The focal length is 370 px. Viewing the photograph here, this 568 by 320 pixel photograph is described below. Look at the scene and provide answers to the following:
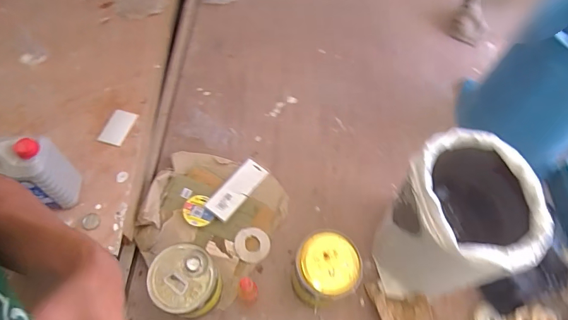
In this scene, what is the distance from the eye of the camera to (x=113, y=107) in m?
1.029

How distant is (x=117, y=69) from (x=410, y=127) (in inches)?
38.02

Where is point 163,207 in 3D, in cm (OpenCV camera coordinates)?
(-34.7, 13.8, 108.2)

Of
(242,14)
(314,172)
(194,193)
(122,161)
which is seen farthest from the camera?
(242,14)

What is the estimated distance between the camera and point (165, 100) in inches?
47.51

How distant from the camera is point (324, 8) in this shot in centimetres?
144.4

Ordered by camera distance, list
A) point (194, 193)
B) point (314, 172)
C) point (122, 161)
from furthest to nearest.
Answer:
point (314, 172) > point (194, 193) > point (122, 161)

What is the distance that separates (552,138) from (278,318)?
0.985 metres

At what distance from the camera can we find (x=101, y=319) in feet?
0.947

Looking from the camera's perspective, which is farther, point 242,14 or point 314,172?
point 242,14

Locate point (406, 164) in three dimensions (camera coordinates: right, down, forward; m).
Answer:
(0.402, 0.013, 1.232)

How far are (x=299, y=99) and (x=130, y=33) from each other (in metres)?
0.575

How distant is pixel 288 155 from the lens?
1252 mm

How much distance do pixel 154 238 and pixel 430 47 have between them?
4.029 feet

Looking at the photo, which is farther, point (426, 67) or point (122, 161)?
point (426, 67)

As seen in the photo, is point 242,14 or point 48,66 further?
point 242,14

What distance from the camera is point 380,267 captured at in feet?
3.528

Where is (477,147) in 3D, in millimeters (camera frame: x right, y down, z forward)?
(450, -29, 871)

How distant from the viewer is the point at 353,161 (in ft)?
4.110

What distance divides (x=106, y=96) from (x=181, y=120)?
9.75 inches

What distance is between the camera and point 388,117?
1339 millimetres

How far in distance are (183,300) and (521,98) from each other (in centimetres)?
115.9

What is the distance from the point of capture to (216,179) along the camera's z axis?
1.156 metres
